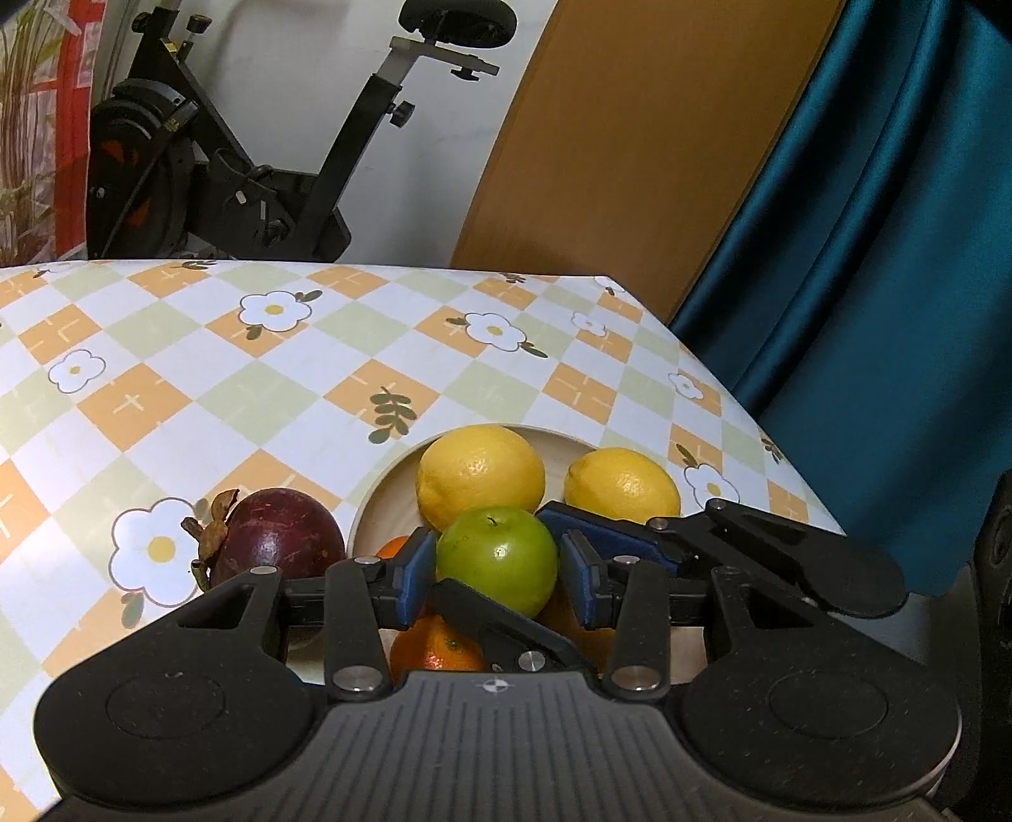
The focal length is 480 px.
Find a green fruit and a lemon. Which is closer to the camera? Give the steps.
Green fruit: pixel (500, 552), depth ≈ 14.6 cm
Lemon: pixel (475, 466), depth ≈ 20.5 cm
Depths: 14.6 < 20.5
Closer to the camera: green fruit
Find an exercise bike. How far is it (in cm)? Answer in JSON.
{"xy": [170, 175], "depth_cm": 73.5}
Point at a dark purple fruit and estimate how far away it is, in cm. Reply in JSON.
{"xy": [283, 529], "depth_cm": 14.7}
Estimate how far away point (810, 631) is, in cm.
6.2
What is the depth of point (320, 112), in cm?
91.8
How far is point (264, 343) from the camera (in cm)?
28.9
